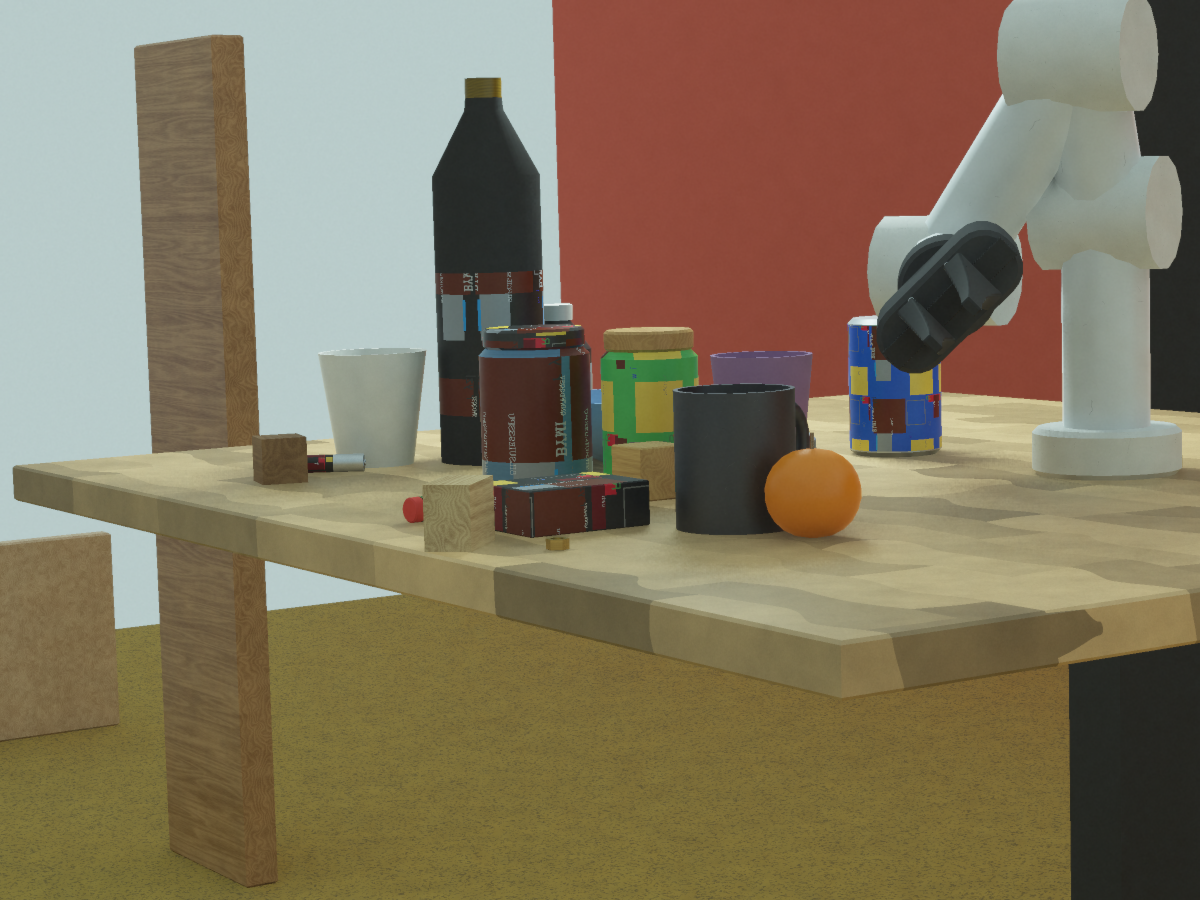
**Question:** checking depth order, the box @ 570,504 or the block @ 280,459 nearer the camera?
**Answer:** It's the box.

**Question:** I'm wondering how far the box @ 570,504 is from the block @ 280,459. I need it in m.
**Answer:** The distance is about 0.40 m.

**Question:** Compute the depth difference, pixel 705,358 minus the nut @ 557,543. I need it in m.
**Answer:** Roughly 5.22 m.

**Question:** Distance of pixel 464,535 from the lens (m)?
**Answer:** It's about 1.64 m away.

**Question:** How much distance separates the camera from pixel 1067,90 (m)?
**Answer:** 1.87 m from the camera.

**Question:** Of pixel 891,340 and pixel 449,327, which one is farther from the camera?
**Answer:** Pixel 449,327 is further.

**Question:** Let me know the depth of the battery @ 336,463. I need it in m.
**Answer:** 2.12 m.

